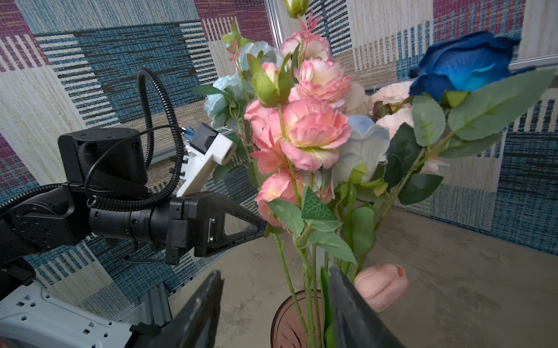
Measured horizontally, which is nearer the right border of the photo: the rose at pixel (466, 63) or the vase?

The rose

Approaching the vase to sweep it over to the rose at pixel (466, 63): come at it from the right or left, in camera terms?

Left

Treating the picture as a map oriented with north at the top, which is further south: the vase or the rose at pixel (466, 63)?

The vase

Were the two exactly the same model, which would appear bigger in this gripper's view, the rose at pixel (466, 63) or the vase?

The rose

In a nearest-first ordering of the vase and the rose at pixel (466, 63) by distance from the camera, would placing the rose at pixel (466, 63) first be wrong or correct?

Correct

